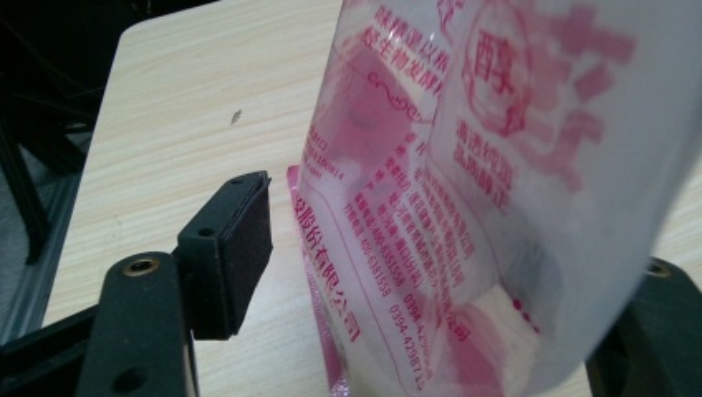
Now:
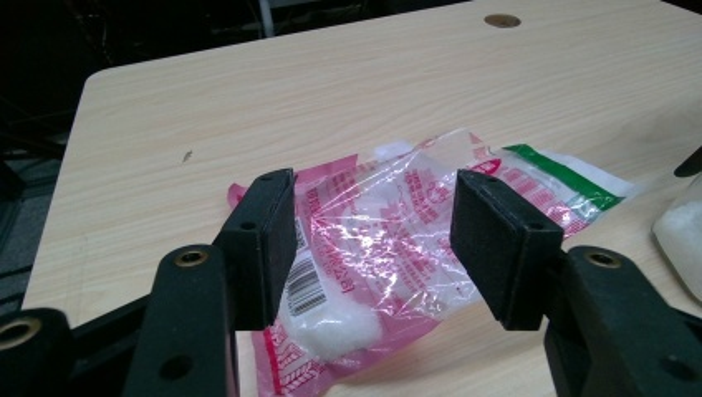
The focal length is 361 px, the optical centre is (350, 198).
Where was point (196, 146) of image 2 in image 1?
[246, 104]
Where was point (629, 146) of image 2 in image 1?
out of view
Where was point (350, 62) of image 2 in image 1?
out of view
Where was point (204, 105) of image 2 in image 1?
[253, 54]
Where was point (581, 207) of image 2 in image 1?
out of view
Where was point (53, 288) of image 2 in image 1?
[83, 287]
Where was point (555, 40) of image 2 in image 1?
out of view
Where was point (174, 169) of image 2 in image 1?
[221, 134]
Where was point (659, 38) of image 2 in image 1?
out of view
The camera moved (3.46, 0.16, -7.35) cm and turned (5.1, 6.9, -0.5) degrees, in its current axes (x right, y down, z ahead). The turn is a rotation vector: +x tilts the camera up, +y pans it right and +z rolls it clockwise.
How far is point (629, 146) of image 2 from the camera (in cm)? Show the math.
Same point in image 1: out of view, so can't triangulate
Depth ~ 31.7 cm
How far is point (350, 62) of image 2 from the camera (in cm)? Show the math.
Same point in image 1: out of view, so can't triangulate
Depth ~ 43.8 cm
